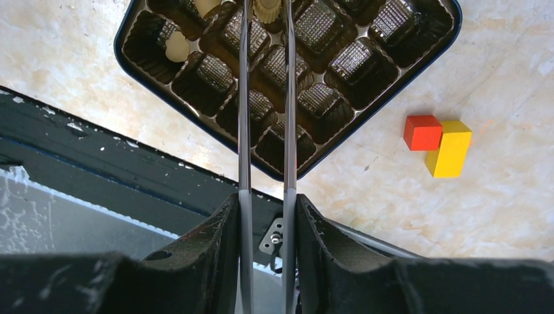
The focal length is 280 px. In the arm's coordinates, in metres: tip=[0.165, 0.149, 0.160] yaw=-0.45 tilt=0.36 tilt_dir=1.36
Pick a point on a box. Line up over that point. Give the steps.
Box: pixel (138, 44)
Spot straight below the gripper: (284, 111)
Error right in the picture ≈ -0.117 m
Error up in the picture ≈ 0.059 m
Picture right, in the arm's axes = (cos(yaw), sin(yaw)) = (cos(-0.45), sin(-0.45)) = (0.900, -0.435)
Picture up, in the arm's axes = (-sin(yaw), cos(yaw)) = (0.435, 0.900)
Move = error right * picture right + error up * picture up = -0.117 * (0.900, -0.435) + 0.059 * (0.435, 0.900) = (-0.080, 0.104) m
Target = tip + move = (0.165, 0.149) + (-0.080, 0.104) = (0.085, 0.253) m
Length of the move = sqrt((-0.080)^2 + 0.104^2) = 0.131 m
Lined up before the move (within 0.02 m)? 0.131 >= 0.02, so no
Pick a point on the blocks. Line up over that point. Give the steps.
Blocks: pixel (439, 146)
Spot straight below the gripper: (284, 111)
Error right in the picture ≈ 0.145 m
Error up in the picture ≈ -0.026 m
Picture right, in the arm's axes = (cos(yaw), sin(yaw)) = (cos(-0.45), sin(-0.45)) = (0.900, -0.435)
Picture up, in the arm's axes = (-sin(yaw), cos(yaw)) = (0.435, 0.900)
Move = error right * picture right + error up * picture up = 0.145 * (0.900, -0.435) + (-0.026) * (0.435, 0.900) = (0.119, -0.086) m
Target = tip + move = (0.165, 0.149) + (0.119, -0.086) = (0.284, 0.063) m
Length of the move = sqrt(0.119^2 + (-0.086)^2) = 0.147 m
Lined up before the move (within 0.02 m)? 0.147 >= 0.02, so no
